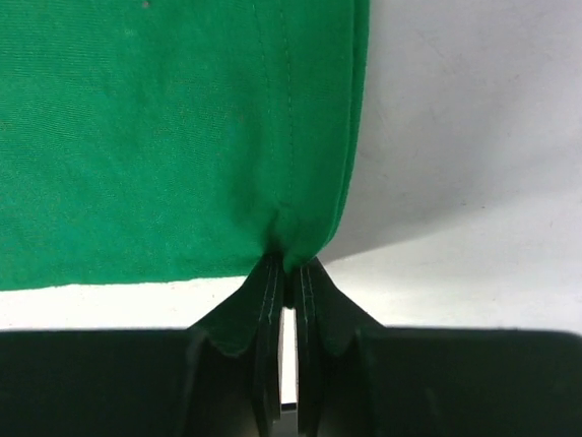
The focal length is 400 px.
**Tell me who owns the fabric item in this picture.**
I can't tell who owns the fabric from this photo.

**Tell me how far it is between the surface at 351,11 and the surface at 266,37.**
Approximately 20mm.

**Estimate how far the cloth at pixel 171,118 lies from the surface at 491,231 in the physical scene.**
Approximately 108mm.

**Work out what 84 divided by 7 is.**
84 divided by 7 is 12.

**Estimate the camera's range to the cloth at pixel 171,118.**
Approximately 108mm.

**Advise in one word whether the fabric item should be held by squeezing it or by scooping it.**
Squeezing

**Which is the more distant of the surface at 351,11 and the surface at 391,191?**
The surface at 391,191.

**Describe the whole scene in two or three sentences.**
A piece of green fabric with a stitched edge lies on a pale surface. Two dark gripper fingers reach in from the bottom and meet at a corner of the fabric. A soft shadow falls on the surface to the right.

